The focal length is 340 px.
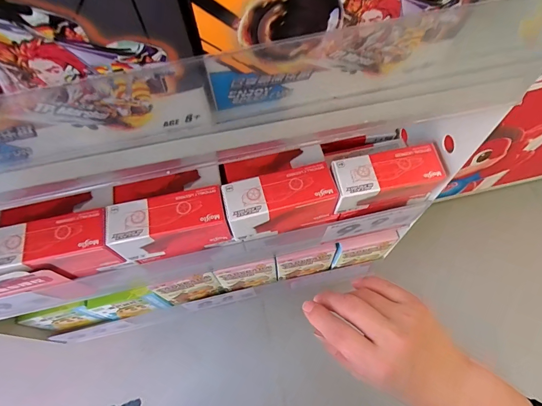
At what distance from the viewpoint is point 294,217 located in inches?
10.68

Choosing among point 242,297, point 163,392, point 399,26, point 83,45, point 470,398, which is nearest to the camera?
point 83,45

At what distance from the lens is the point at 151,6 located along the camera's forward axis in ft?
0.369

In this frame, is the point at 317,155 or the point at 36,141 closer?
the point at 36,141

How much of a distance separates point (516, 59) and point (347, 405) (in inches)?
21.63

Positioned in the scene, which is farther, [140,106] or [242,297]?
[242,297]

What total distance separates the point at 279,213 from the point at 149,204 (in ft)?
0.324

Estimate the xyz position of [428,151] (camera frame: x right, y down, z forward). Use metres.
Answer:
(0.129, -0.042, 0.270)

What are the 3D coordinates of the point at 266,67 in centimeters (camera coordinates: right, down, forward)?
(-0.2, -6.0, 14.8)

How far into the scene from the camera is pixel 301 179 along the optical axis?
26.2cm

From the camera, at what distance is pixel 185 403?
56.3 centimetres

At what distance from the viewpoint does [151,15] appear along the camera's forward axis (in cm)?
11.5

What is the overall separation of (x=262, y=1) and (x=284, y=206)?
0.157 m

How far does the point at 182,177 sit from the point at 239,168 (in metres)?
0.047

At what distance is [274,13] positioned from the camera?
0.401 ft

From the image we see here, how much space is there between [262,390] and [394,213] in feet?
1.412

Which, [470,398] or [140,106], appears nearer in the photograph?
[140,106]

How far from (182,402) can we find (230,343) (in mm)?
116

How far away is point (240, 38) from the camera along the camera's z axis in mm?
130

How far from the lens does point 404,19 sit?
138 millimetres

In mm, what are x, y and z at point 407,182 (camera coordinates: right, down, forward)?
(108, -16, 261)

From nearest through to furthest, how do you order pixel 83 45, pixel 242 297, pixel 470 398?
1. pixel 83 45
2. pixel 470 398
3. pixel 242 297

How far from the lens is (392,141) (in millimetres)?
331
